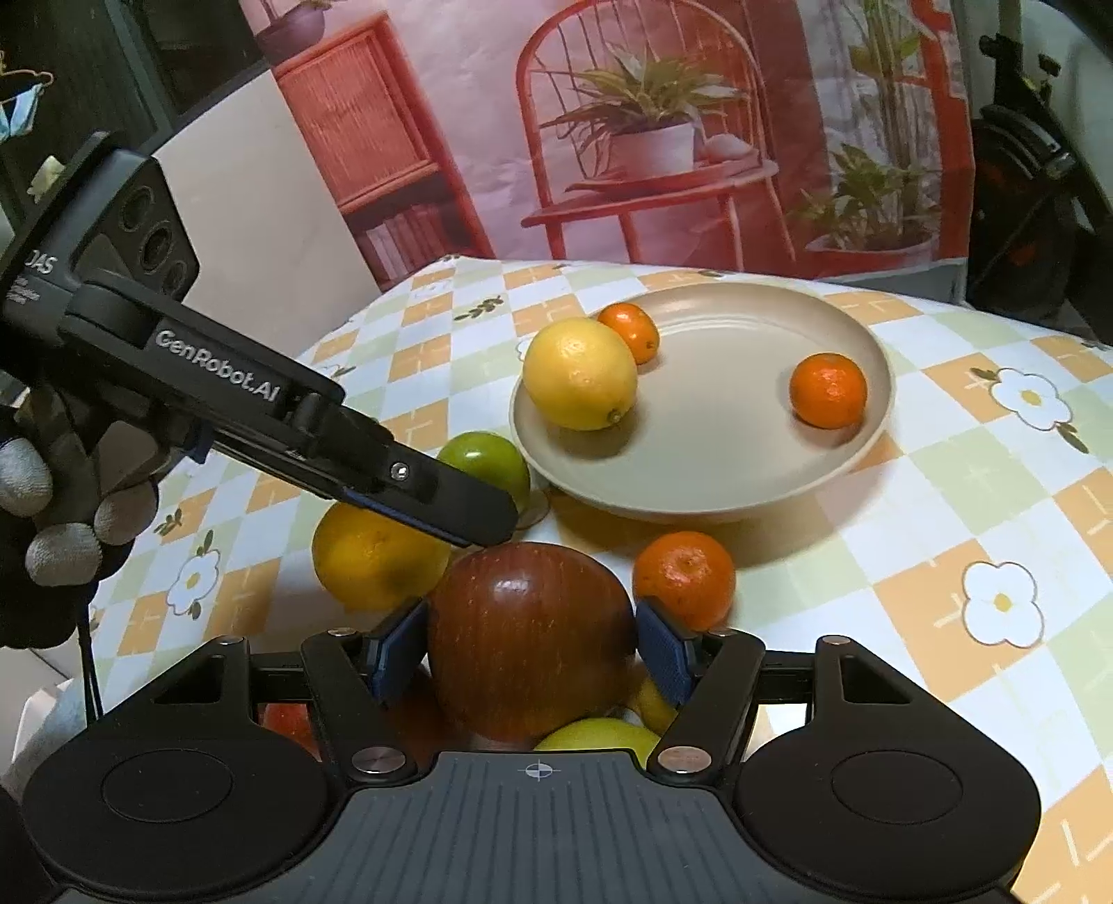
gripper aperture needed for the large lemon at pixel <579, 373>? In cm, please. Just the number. 5.4
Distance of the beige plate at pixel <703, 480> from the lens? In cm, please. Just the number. 21.9
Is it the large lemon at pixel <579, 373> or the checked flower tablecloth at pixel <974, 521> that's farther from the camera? large lemon
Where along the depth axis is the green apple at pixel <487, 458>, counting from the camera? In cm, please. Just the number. 22.2
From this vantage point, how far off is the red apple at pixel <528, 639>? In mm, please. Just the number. 118
